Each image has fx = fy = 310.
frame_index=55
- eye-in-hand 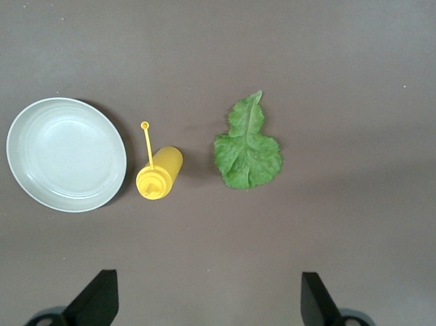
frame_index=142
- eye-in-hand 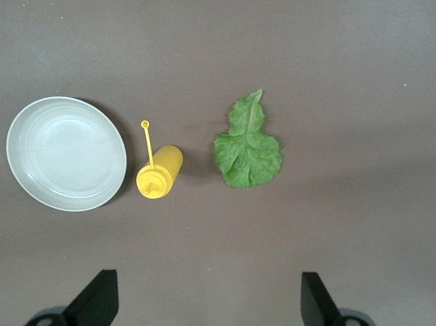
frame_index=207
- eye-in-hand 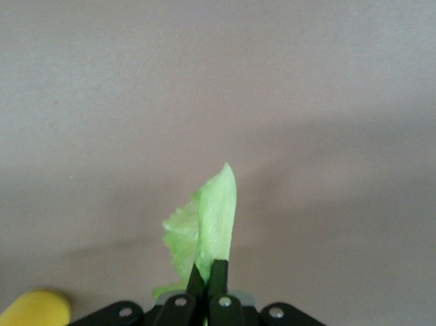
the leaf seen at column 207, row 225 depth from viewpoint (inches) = 6.0
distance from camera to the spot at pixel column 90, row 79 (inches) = 9.1
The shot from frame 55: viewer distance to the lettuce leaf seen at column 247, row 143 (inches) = 20.7
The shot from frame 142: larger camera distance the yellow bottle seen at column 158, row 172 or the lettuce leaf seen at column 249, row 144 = lettuce leaf
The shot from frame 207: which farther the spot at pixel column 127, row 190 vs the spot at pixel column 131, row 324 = spot at pixel column 127, row 190
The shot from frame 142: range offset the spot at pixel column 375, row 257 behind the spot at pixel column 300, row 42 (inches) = 3.6
